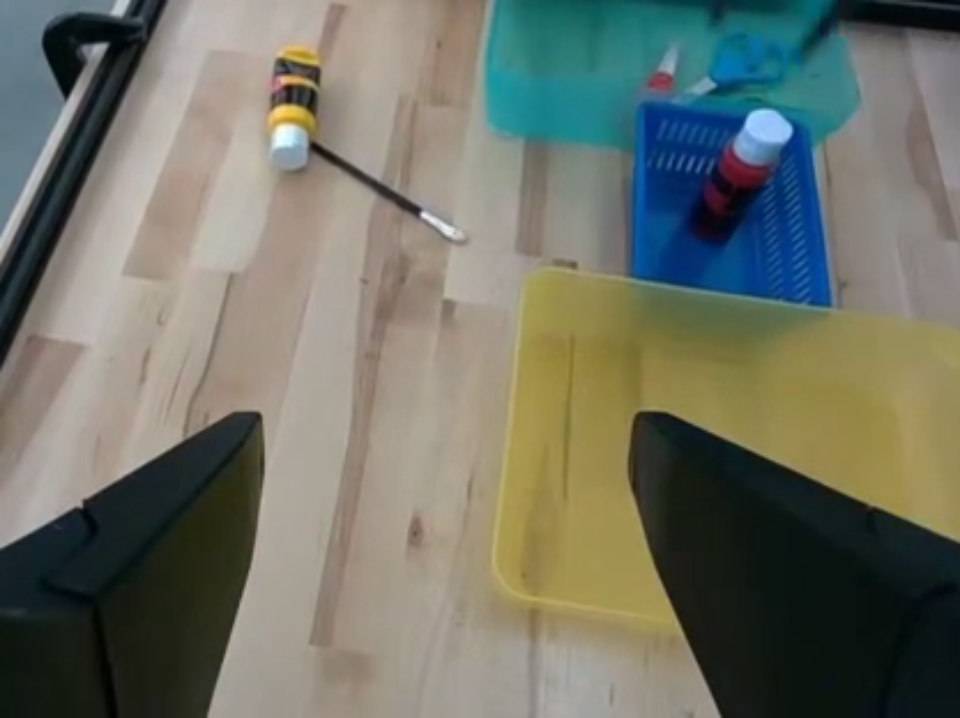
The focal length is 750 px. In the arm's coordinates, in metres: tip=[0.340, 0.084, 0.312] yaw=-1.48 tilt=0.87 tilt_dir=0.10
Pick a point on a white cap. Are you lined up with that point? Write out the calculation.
White cap: at (767, 130)
Going straight down, the gripper lands at: (415, 653)
Error right in the image ≈ 0.215 m
Error up in the image ≈ 0.275 m
Image right, in the arm's axes = (cos(yaw), sin(yaw)) = (cos(-1.48), sin(-1.48)) = (0.091, -0.996)
Image up, in the arm's axes = (-sin(yaw), cos(yaw)) = (0.996, 0.091)
Move = error right × image right + error up × image up = 0.215 × (0.091, -0.996) + 0.275 × (0.996, 0.091) = (0.293, -0.189) m
New position = tip + move = (0.340, 0.084) + (0.293, -0.189) = (0.633, -0.105) m
Length of the move = √(0.293² + (-0.189)²) = 0.349 m
Lined up (within 0.02 m)? 0.349 ≥ 0.02, so no
